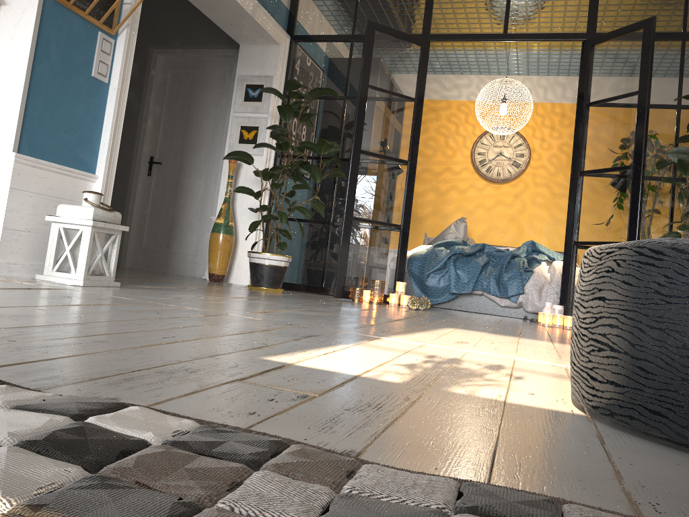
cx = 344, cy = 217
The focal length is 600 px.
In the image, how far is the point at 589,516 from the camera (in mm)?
553

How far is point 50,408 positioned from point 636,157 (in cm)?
437

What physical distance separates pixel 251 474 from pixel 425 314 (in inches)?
142

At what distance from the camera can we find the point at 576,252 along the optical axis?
4.62m

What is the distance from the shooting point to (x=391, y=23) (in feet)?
17.6

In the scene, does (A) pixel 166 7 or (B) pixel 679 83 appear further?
(A) pixel 166 7

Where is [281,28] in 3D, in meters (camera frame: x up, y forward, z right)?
(1.72, 5.43, -0.57)

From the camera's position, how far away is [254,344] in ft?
5.25

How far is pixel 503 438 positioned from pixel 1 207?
2738 mm

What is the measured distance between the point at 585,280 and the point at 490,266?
4.30 m

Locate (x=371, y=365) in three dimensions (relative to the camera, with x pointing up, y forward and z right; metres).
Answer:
(-0.37, 1.48, 0.07)

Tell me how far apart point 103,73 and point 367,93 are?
220cm

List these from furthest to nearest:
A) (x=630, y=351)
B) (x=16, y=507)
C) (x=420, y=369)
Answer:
(x=420, y=369) > (x=630, y=351) > (x=16, y=507)

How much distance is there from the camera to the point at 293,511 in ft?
1.61

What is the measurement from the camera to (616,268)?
1.08 m

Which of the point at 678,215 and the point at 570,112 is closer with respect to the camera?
the point at 678,215

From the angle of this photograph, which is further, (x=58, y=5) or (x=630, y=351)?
(x=58, y=5)

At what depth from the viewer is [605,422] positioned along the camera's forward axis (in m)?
1.12

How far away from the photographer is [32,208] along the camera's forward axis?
2989 mm

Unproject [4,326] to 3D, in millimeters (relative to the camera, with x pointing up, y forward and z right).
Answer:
(-252, 1378, -787)

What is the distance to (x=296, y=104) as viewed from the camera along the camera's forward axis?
16.4 ft

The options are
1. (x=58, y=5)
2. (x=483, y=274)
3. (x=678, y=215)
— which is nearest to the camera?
(x=58, y=5)

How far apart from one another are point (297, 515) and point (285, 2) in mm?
5608
